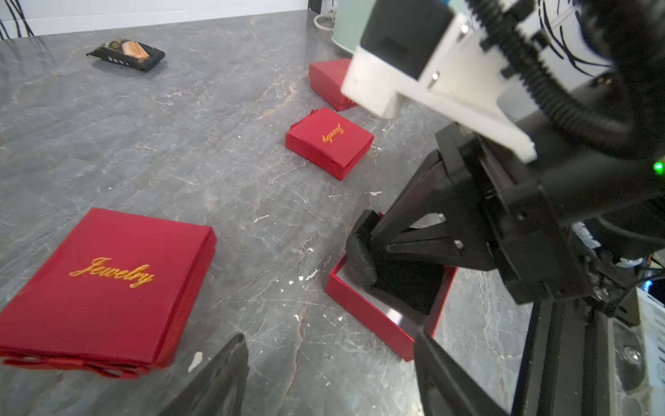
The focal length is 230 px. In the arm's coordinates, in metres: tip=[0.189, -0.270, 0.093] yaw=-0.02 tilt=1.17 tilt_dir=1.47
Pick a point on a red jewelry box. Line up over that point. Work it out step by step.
Red jewelry box: pixel (98, 315)
Spot straight below the gripper: (305, 373)
Offset right in the image ≈ -0.122 m
Offset up in the image ≈ 0.019 m
Image right, in the arm's axes = (cos(yaw), sin(yaw)) = (cos(-0.02), sin(-0.02)) = (1.000, -0.020)
Image up, in the arm's axes = (-sin(yaw), cos(yaw)) = (0.020, 1.000)
Move = offset right × image right + offset up × image up = -0.122 × (1.000, -0.020) + 0.019 × (0.020, 1.000) = (-0.122, 0.021) m
Target = tip + move = (0.189, -0.270) + (-0.122, 0.021) = (0.067, -0.249) m
Length of the move = √((-0.122)² + 0.021²) = 0.124 m
Lined up to begin with (within 0.02 m)? 0.124 ≥ 0.02, so no
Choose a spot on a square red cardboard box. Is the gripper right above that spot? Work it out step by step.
Square red cardboard box: pixel (326, 139)
Spot straight below the gripper: (305, 373)
Offset right in the image ≈ 0.007 m
Offset up in the image ≈ 0.227 m
Image right, in the arm's axes = (cos(yaw), sin(yaw)) = (cos(-0.02), sin(-0.02)) = (1.000, -0.020)
Image up, in the arm's axes = (-sin(yaw), cos(yaw)) = (0.020, 1.000)
Move = offset right × image right + offset up × image up = 0.007 × (1.000, -0.020) + 0.227 × (0.020, 1.000) = (0.012, 0.227) m
Target = tip + move = (0.189, -0.270) + (0.012, 0.227) = (0.201, -0.043) m
Length of the move = √(0.012² + 0.227²) = 0.227 m
Lined up (within 0.02 m)? 0.227 ≥ 0.02, so no
